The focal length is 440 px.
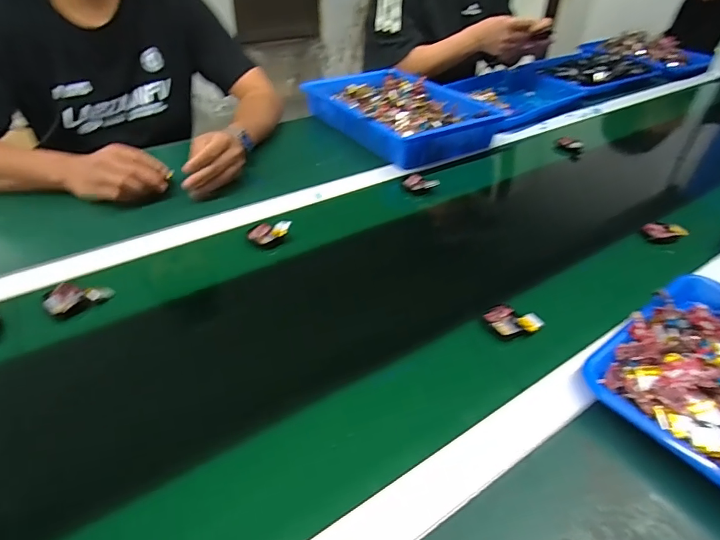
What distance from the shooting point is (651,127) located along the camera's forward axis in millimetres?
1548

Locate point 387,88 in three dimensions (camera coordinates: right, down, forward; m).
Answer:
(0.056, -0.379, 0.920)

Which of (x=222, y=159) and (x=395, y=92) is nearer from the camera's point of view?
(x=222, y=159)

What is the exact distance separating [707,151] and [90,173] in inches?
83.86

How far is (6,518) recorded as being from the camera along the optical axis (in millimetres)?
591

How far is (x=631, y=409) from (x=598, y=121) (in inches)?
69.05

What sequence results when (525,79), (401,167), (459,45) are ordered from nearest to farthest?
(401,167)
(459,45)
(525,79)

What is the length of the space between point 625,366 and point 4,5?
99.1cm

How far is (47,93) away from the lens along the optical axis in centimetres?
76.9

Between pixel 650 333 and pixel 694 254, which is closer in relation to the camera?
pixel 650 333

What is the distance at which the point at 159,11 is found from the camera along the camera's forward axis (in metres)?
0.815

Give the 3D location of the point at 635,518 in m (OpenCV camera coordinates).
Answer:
(0.203, 0.184, 0.326)

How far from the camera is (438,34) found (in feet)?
3.572

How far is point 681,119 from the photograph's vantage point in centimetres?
140.8

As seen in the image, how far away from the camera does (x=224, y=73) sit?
0.915 meters

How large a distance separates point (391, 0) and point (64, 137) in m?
0.768

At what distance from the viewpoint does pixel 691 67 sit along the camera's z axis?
1.205 metres

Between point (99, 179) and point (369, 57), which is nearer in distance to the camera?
point (99, 179)

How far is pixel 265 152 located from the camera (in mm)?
814

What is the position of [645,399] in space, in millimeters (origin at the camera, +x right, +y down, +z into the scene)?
(241, 110, 372)

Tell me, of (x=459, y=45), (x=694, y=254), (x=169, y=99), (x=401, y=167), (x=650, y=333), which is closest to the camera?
(x=650, y=333)

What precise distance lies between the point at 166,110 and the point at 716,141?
6.453 feet

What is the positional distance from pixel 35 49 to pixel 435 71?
823mm
